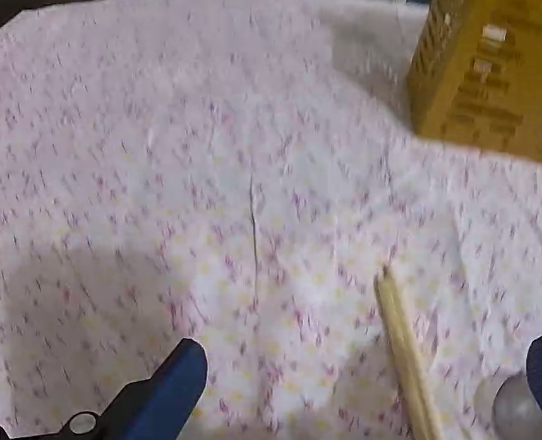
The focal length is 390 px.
Tell me how far into the scene the spot at column 305, row 294 sits, measured from the camera. (in inches) Return JSON.
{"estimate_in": 6.9}
Can you tell me whether the spot at column 484, row 320 or the spot at column 206, row 55 is closer to the camera? Return JSON.
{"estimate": "spot at column 484, row 320"}
Tell me how much more distant the spot at column 348, row 83 is than the spot at column 68, row 243. (in inches) Return JSON.
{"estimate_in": 3.0}
Please give distance of the spot at column 68, row 243 from the spot at column 348, row 83. (in inches) Return JSON.
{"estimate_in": 8.2}
Depth reading at the spot at column 523, row 277? (in inches) Return JSON.
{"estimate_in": 7.0}
